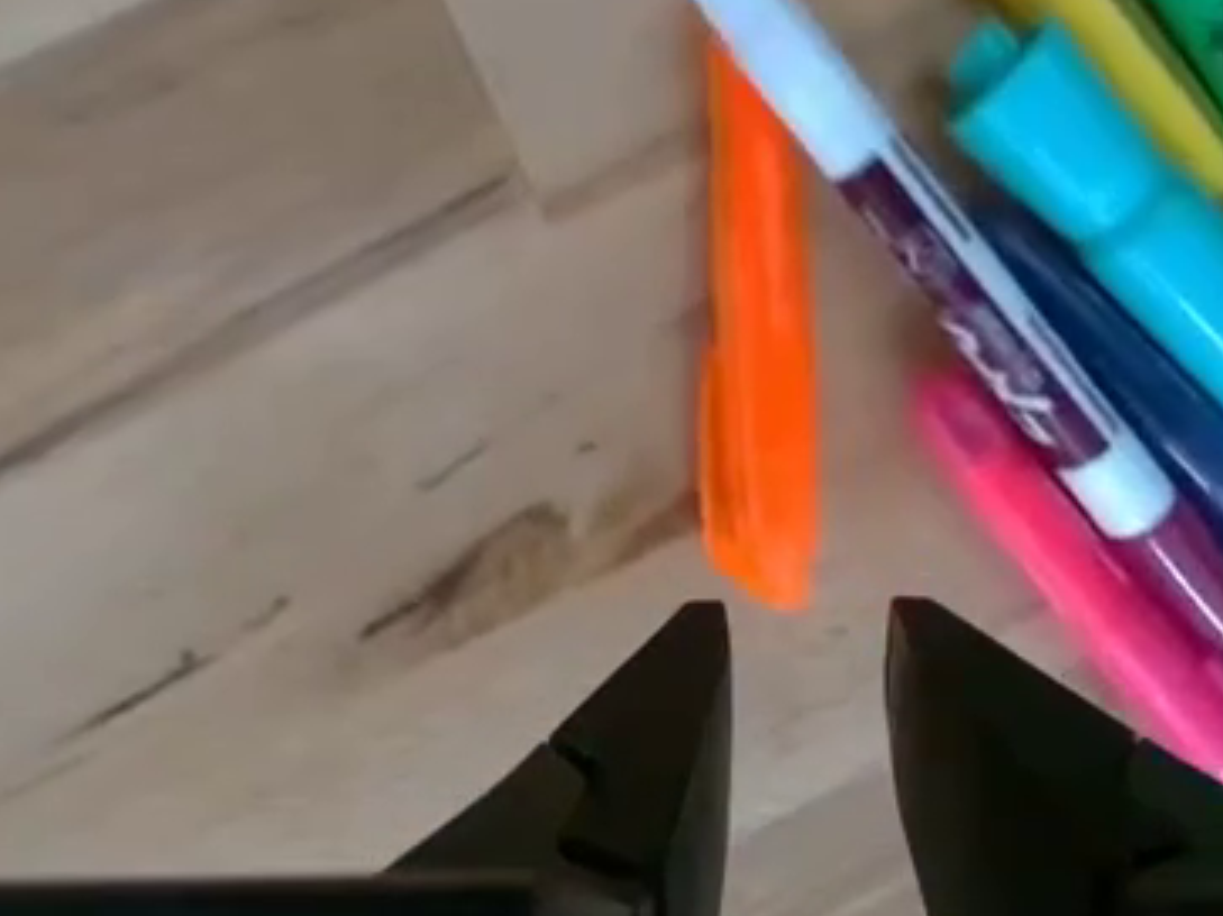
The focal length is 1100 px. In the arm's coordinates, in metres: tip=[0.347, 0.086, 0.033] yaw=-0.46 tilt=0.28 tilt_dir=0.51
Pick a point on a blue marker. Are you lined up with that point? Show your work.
Blue marker: at (1042, 129)
Spot straight below the gripper: (749, 564)
Error right in the picture ≈ 0.034 m
Error up in the picture ≈ 0.055 m
Picture right, in the arm's axes = (cos(yaw), sin(yaw)) = (cos(-0.46), sin(-0.46)) = (0.896, -0.444)
Picture up, in the arm's axes = (-sin(yaw), cos(yaw)) = (0.444, 0.896)
Move = error right × picture right + error up × picture up = 0.034 × (0.896, -0.444) + 0.055 × (0.444, 0.896) = (0.055, 0.034) m
New position = tip + move = (0.347, 0.086) + (0.055, 0.034) = (0.402, 0.120) m
Length of the move = √(0.055² + 0.034²) = 0.065 m
Lined up (within 0.02 m)? 0.065 ≥ 0.02, so no
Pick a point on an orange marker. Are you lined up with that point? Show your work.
Orange marker: at (756, 368)
Spot straight below the gripper: (749, 564)
Error right in the picture ≈ 0.001 m
Error up in the picture ≈ 0.025 m
Picture right, in the arm's axes = (cos(yaw), sin(yaw)) = (cos(-0.46), sin(-0.46)) = (0.896, -0.444)
Picture up, in the arm's axes = (-sin(yaw), cos(yaw)) = (0.444, 0.896)
Move = error right × picture right + error up × picture up = 0.001 × (0.896, -0.444) + 0.025 × (0.444, 0.896) = (0.012, 0.022) m
New position = tip + move = (0.347, 0.086) + (0.012, 0.022) = (0.359, 0.108) m
Length of the move = √(0.012² + 0.022²) = 0.025 m
Lined up (within 0.02 m)? 0.025 ≥ 0.02, so no
